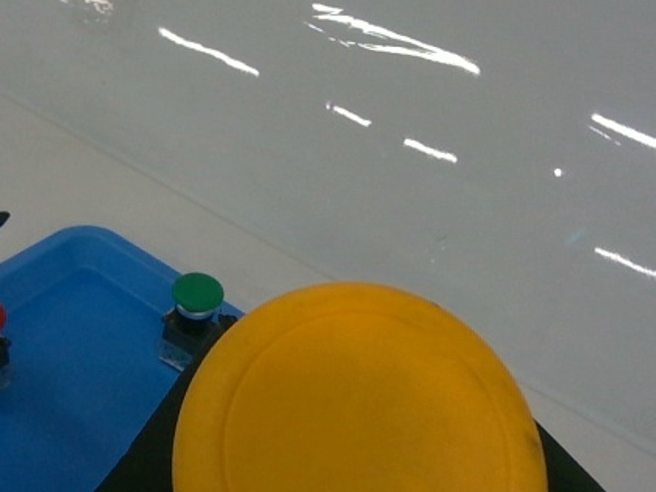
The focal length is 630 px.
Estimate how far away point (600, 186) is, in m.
0.538
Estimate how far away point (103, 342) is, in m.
0.486
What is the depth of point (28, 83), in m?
0.775
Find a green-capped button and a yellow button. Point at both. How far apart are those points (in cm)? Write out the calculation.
Green-capped button: pixel (199, 292), depth ≈ 44.7 cm
Yellow button: pixel (355, 428), depth ≈ 6.7 cm
Difference in the image plane ≈ 7.2 cm
Depth difference = 44.7 - 6.7 = 38.0 cm
Total distance = √(difference in the image plane² + depth difference²) = √(7.2² + 38.0²) = 38.7 cm
